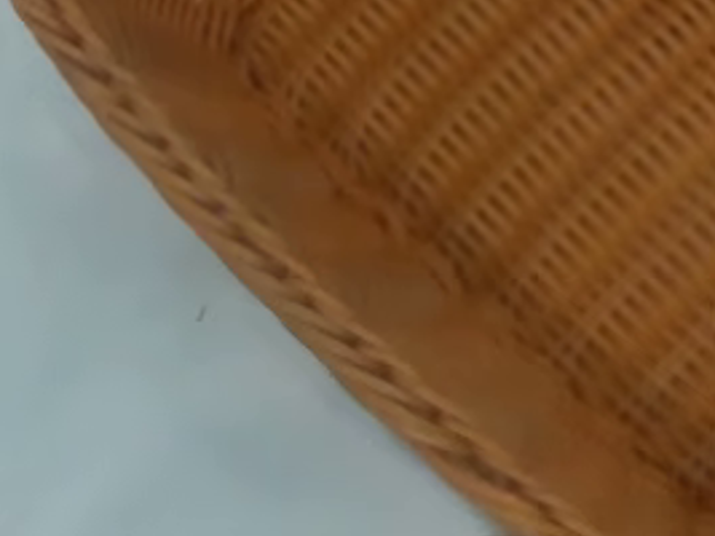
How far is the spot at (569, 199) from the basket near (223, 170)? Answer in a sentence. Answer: The basket near (223, 170) lies at a distance from the spot at (569, 199) of about 109 mm.
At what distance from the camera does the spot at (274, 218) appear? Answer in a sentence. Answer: The spot at (274, 218) sits 416 mm from the camera.
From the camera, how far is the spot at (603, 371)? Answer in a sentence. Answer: Looking through the camera, the spot at (603, 371) is about 461 mm away.
